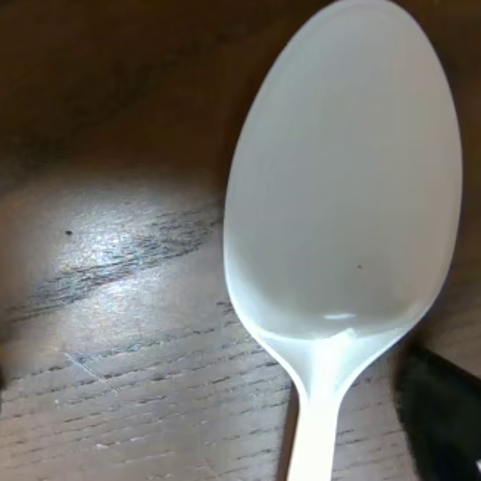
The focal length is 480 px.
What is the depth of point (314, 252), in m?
0.081
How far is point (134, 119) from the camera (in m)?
0.071
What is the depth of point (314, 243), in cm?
8.0
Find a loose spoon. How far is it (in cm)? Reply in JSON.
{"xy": [347, 202], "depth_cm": 7.7}
